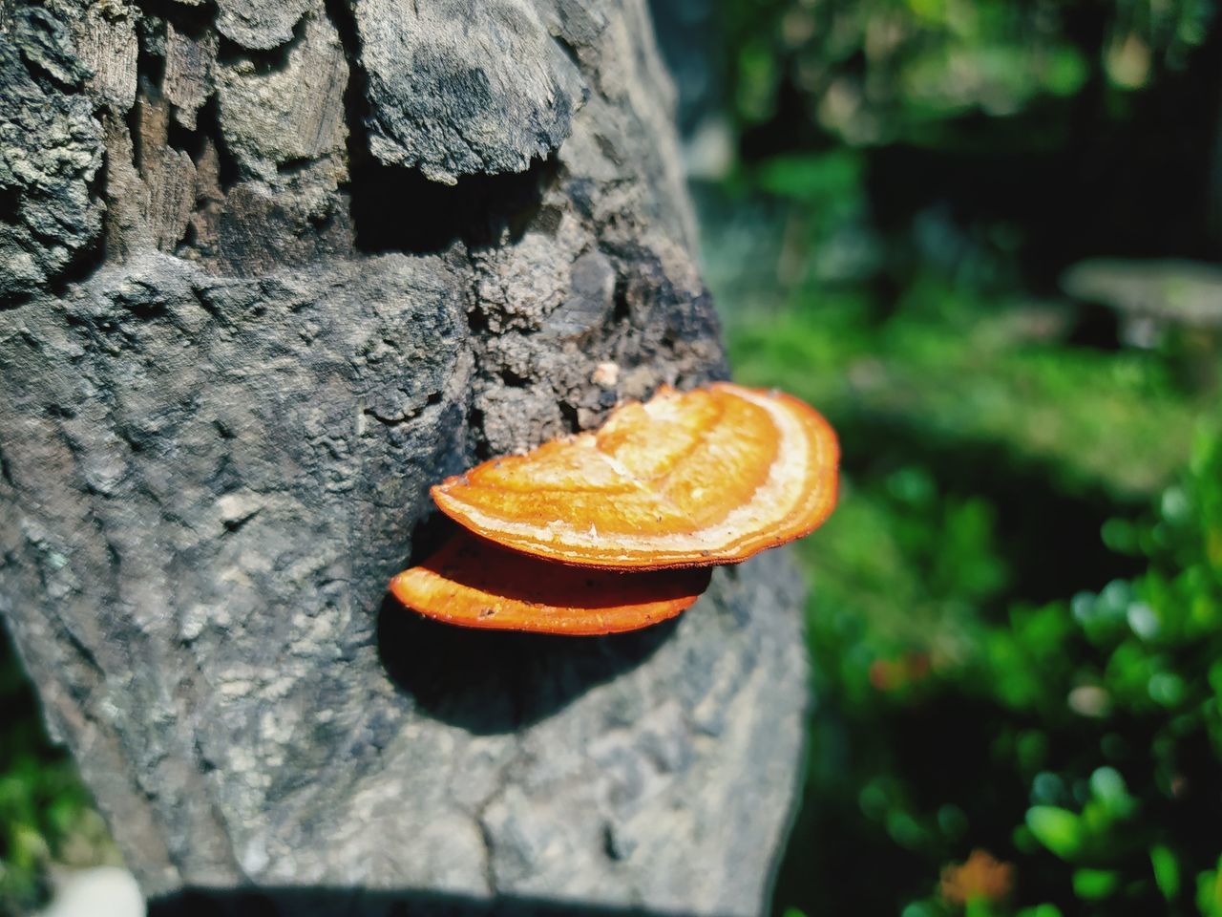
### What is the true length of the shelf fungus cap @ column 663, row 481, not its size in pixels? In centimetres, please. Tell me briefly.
About 6 centimetres, I think.

